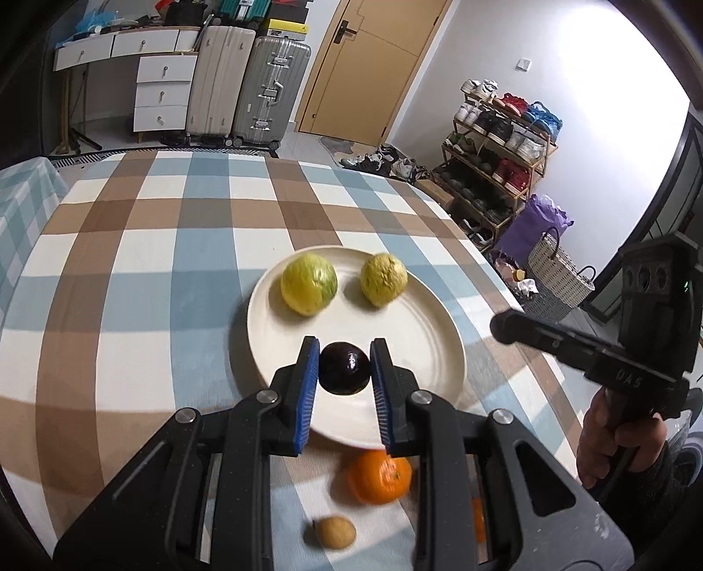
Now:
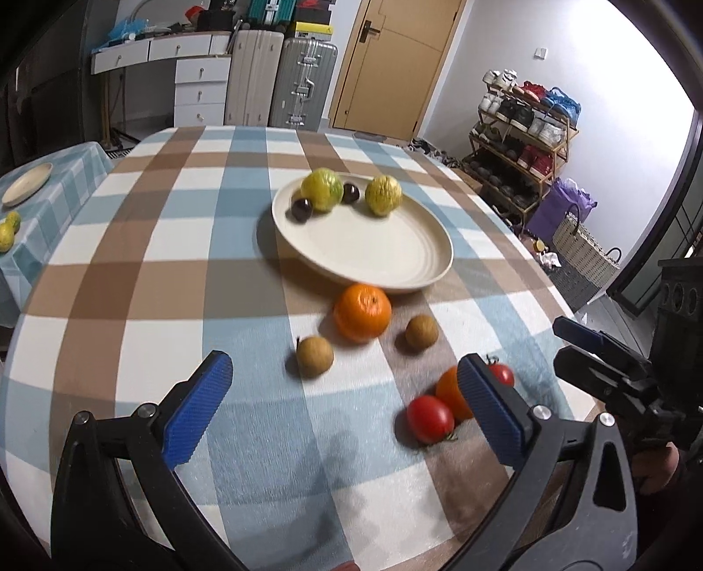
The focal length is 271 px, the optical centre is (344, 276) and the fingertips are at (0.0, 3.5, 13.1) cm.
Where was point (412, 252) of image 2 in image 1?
[420, 355]
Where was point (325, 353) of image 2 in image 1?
[349, 536]
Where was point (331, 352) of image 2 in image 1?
[353, 531]
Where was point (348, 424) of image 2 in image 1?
out of view
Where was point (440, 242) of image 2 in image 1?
[451, 344]
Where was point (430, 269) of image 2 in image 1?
[441, 376]
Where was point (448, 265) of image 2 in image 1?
[463, 379]
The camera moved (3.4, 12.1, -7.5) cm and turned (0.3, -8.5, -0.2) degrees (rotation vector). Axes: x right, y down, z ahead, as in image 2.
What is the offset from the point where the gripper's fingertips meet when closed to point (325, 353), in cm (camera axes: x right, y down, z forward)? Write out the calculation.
In image 1: (349, 536)
Lens distortion: too large to triangulate
Estimated depth ≈ 19.1 cm
Right of the camera ≈ -1.4 cm
Down from the camera ≈ 5.6 cm
Offset = (right, down, depth) - fingertips = (-1.4, 5.6, 19.1) - (0.0, 3.5, 13.1) = (-1.4, 2.1, 6.0) cm
Would closing now pinch that exact spot? no
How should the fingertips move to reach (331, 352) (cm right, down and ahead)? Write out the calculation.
In image 1: (353, 531)
Lens distortion: too large to triangulate
Estimated depth ≈ 19.6 cm
Right of the camera ≈ -1.0 cm
Down from the camera ≈ 5.7 cm
Offset = (right, down, depth) - fingertips = (-1.0, 5.7, 19.6) - (0.0, 3.5, 13.1) = (-1.0, 2.2, 6.5) cm
Would closing now pinch that exact spot? no
